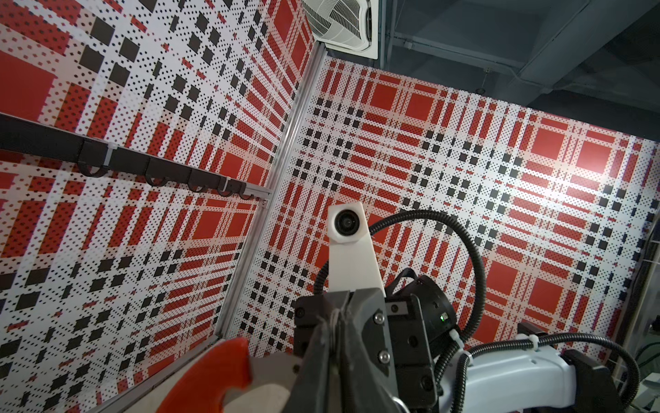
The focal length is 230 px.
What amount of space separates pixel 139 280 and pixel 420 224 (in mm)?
694

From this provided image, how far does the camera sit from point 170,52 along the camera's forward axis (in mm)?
356

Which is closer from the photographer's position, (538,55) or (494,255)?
(494,255)

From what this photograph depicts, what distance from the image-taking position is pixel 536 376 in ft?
0.87

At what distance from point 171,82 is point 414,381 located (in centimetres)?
48.3

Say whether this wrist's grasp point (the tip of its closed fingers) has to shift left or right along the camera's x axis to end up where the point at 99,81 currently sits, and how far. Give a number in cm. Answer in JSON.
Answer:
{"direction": "left", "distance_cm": 29.7}

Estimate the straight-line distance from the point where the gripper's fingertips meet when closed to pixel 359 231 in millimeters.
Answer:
109

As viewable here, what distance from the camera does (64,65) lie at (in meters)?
0.26

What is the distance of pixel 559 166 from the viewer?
0.64 m

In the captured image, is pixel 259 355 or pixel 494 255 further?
pixel 259 355

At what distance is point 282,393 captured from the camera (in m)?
0.13

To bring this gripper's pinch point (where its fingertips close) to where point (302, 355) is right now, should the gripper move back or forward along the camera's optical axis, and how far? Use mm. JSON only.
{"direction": "forward", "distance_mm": 77}

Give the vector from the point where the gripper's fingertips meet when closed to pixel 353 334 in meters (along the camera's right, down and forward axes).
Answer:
(0.007, -0.007, -0.010)

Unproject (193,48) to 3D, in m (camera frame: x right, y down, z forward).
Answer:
(-0.236, -0.243, 0.387)

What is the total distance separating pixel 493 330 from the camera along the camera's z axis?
0.64m

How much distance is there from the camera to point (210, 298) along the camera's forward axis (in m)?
0.70

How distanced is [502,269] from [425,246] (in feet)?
0.69

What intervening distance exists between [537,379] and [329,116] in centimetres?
72.6

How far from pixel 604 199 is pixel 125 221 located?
109.2 cm

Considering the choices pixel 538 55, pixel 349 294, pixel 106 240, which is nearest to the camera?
pixel 349 294

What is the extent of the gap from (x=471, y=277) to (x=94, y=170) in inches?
32.65

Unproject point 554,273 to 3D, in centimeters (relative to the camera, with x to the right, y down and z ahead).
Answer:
(59.3, 17.4, 62.5)

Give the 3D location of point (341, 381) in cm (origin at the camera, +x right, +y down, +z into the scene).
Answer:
(0.2, 4.7, 6.6)

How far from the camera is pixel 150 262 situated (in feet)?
1.54

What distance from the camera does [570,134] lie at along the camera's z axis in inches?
24.99

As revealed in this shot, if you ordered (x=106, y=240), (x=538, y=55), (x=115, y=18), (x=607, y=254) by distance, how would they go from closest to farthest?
(x=115, y=18)
(x=106, y=240)
(x=607, y=254)
(x=538, y=55)

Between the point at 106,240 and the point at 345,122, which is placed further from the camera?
the point at 345,122
